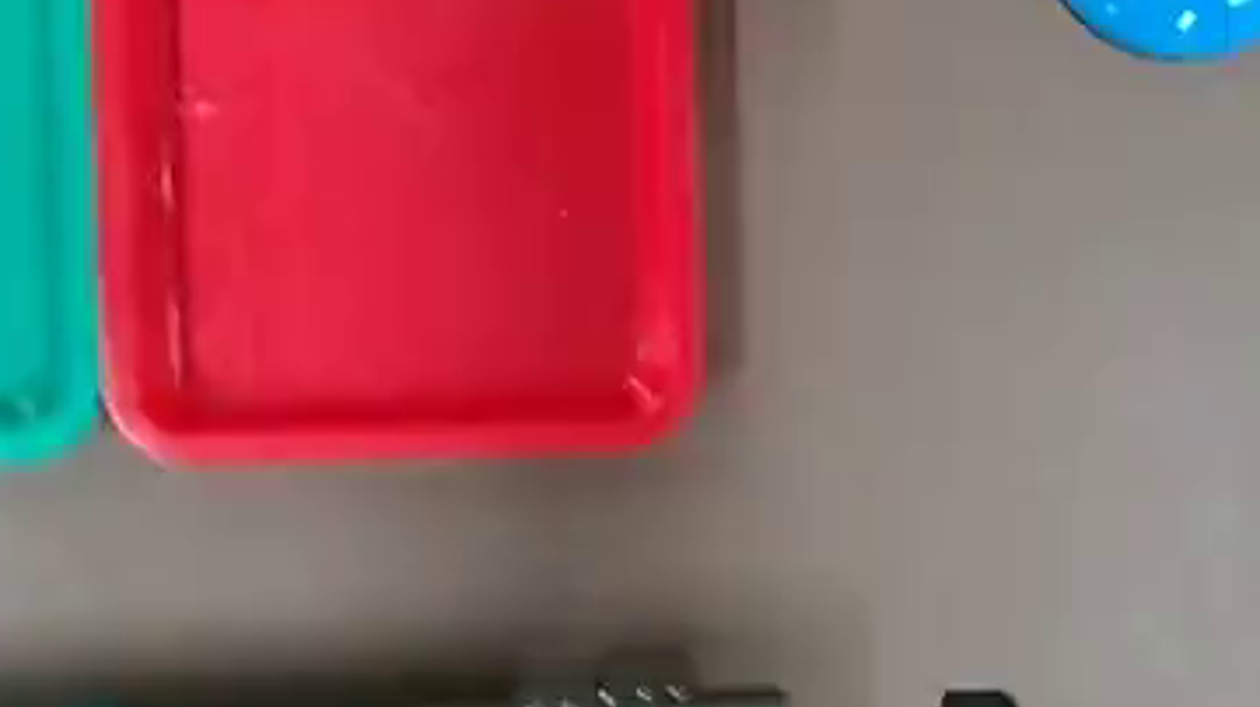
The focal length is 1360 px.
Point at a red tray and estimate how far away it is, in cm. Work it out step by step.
Location: (400, 159)
Edges: (101, 88), (692, 73)
Apparent span = √((692 - 101)² + (88 - 73)²) = 591 px
Actual span ≈ 25.9 cm
Depth = focal length × actual span / apparent span = 1360 × 25.9 / 591 = 59.6 cm
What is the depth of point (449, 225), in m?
0.624
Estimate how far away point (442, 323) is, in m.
0.624
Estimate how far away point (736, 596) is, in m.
0.631
